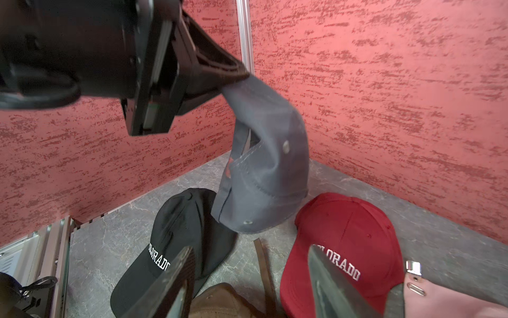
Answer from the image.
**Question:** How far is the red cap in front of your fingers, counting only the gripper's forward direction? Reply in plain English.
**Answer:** About 6.5 in.

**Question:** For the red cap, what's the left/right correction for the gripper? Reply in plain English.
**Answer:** It's 6.0 in right.

